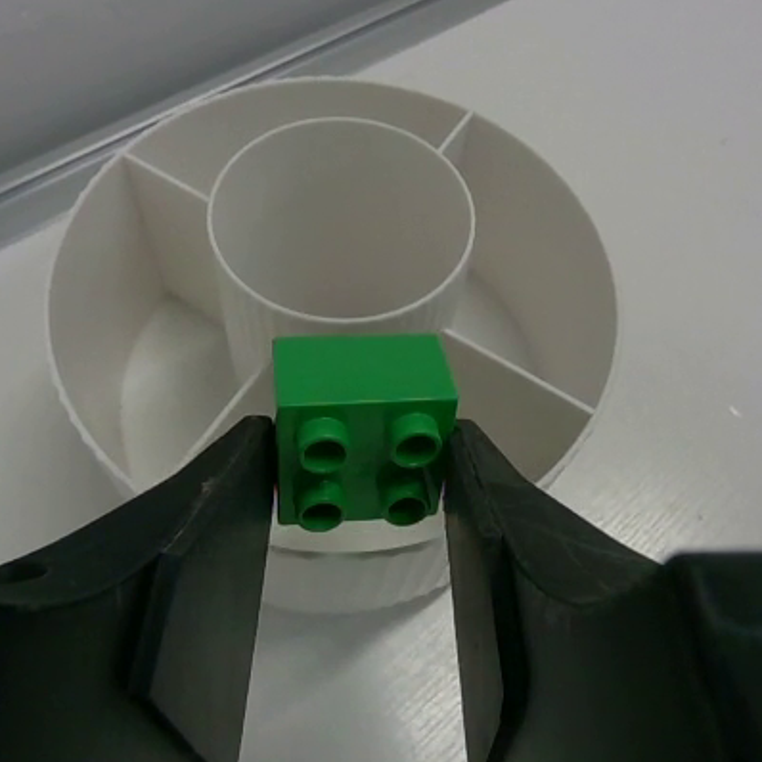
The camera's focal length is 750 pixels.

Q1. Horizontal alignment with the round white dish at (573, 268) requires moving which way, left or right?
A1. Right

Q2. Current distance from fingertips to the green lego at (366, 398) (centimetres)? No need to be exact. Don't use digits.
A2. Two centimetres

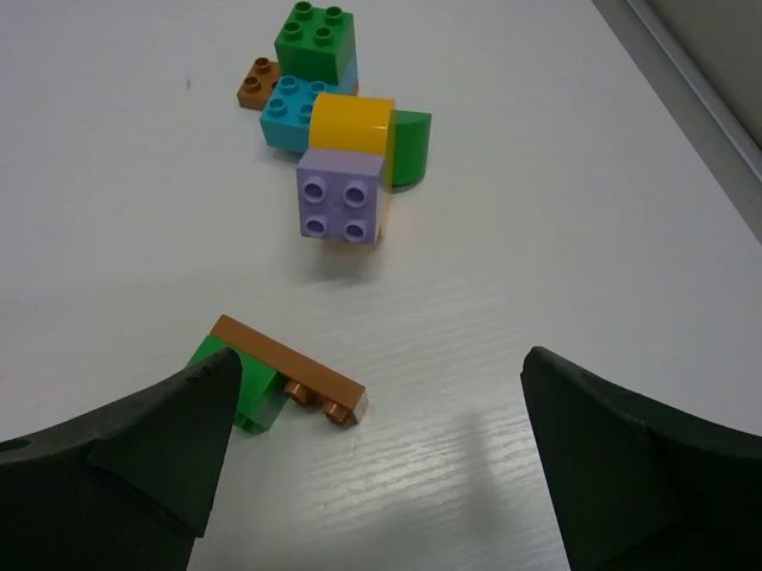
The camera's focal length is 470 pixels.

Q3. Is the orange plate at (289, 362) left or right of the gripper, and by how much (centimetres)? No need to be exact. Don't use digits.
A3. Left: three centimetres

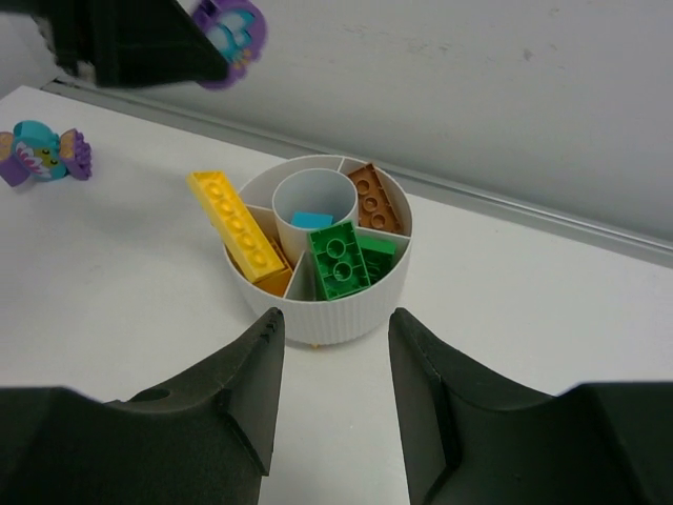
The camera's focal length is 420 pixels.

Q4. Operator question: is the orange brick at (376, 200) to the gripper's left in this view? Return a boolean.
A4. False

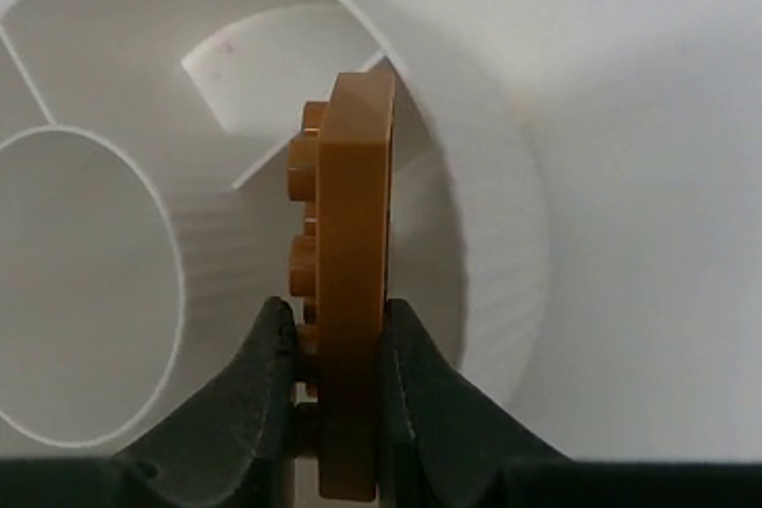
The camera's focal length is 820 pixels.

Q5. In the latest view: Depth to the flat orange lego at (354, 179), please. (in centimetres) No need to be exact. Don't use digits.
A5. Eleven centimetres

